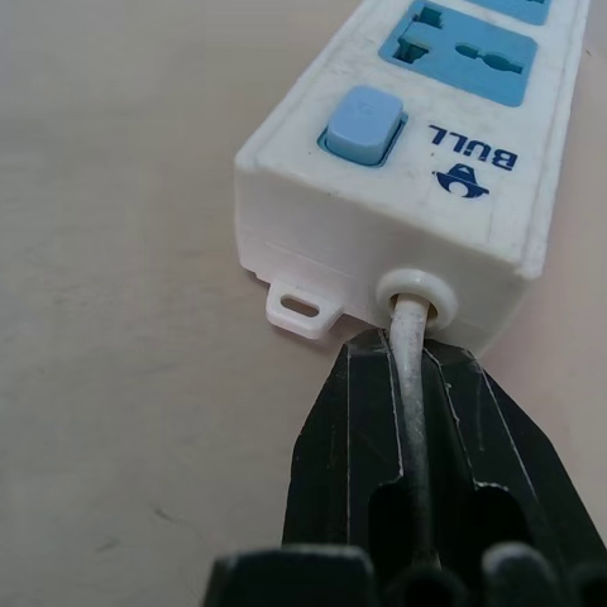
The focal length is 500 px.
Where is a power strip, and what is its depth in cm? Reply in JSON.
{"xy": [400, 173], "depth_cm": 9.3}
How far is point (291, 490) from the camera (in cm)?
6.3
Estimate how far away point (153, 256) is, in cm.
11.5
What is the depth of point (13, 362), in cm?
9.6
